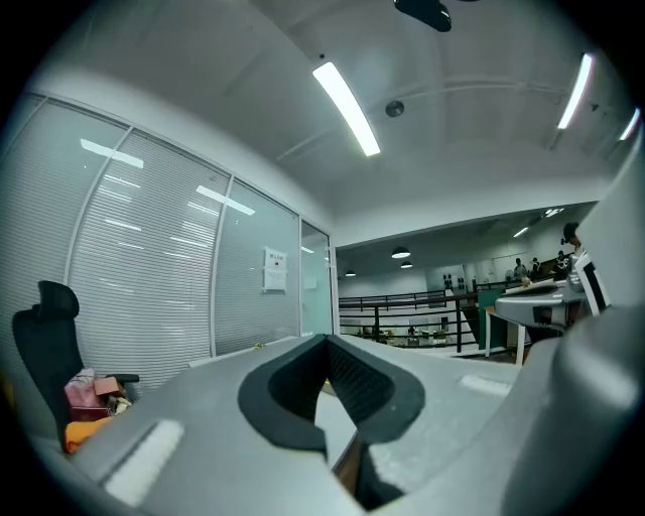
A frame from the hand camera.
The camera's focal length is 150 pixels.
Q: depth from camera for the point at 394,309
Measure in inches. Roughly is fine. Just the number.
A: 241
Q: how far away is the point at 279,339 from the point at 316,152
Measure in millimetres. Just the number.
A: 2742
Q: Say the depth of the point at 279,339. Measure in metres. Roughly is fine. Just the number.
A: 1.51
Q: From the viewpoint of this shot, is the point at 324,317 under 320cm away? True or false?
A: true
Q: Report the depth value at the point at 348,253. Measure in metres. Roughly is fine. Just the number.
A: 6.33
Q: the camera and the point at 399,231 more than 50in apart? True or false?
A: true
